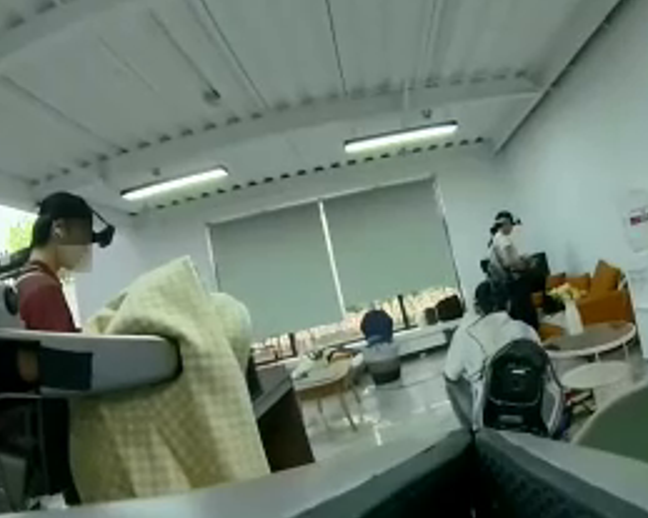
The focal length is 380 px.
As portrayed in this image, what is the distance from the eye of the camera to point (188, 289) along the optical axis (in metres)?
0.247

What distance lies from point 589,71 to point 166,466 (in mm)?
3601

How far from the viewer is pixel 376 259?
464.0 centimetres

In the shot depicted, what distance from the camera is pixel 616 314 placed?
237.6 cm

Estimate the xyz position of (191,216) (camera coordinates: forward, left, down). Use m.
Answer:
(5.167, 1.723, -0.532)

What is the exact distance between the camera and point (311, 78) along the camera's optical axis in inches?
122.26

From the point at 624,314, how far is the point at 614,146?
1427 mm

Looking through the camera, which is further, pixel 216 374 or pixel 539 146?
pixel 539 146

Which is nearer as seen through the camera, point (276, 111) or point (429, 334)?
point (276, 111)

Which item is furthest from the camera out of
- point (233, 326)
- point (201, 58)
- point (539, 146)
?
point (539, 146)

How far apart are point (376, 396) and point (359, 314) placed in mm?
1214

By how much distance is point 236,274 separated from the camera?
4998mm

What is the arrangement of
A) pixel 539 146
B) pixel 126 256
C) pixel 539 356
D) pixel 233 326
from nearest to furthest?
pixel 233 326 → pixel 539 356 → pixel 539 146 → pixel 126 256

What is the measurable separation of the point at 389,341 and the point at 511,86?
3.205 metres

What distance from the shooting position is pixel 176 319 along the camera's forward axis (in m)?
0.228

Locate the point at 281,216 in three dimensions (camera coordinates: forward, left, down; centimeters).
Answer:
(492.6, 53.4, -52.1)

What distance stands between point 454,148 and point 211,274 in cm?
342.4

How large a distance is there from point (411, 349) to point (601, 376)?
2.839 m

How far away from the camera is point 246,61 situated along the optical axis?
2.769 metres

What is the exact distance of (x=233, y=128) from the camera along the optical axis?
3.631 metres

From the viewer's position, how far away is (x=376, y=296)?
4603 mm

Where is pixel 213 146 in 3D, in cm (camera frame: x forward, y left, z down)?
(366.3, 105.6, -102.2)

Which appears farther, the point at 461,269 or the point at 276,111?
the point at 461,269
